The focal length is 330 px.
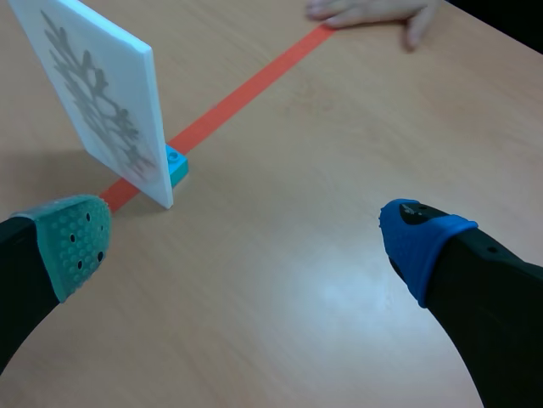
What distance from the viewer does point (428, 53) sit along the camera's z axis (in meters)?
0.399

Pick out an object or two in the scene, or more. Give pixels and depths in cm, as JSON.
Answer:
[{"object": "card", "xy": [101, 110], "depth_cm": 20.5}]

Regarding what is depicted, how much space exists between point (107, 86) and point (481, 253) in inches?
7.47

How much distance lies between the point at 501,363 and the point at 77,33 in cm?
20.6

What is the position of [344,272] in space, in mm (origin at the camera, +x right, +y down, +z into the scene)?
(54, 56, 264)

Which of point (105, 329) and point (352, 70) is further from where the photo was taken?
point (352, 70)

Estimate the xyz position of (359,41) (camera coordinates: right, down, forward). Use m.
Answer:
(0.098, -0.190, 0.390)

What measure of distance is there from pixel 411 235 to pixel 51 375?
0.234 metres

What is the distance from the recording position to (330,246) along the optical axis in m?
0.272

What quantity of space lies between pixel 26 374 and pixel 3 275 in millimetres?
182

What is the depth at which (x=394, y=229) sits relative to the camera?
0.333 ft

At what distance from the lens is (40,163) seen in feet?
0.872

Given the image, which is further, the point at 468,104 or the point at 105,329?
the point at 468,104

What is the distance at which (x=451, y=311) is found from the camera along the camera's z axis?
0.083 metres

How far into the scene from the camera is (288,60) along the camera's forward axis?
358mm

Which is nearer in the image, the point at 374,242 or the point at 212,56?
the point at 374,242

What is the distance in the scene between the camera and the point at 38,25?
0.175 m

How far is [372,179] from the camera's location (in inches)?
12.06
